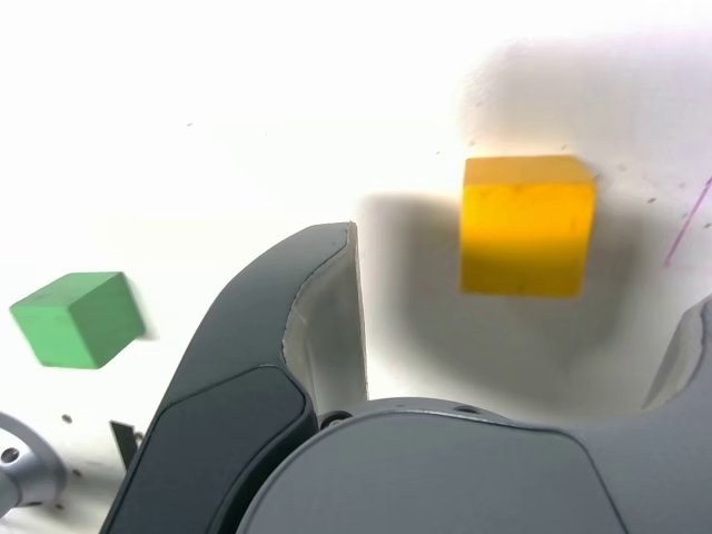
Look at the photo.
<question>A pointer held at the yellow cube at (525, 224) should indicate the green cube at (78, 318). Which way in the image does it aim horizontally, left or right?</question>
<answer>left</answer>
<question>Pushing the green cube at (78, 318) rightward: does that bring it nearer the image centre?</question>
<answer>yes</answer>
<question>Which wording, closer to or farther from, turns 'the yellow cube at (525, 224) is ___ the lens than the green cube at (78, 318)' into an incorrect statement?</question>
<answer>farther from</answer>
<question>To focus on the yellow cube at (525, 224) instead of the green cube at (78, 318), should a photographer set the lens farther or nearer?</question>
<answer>nearer</answer>
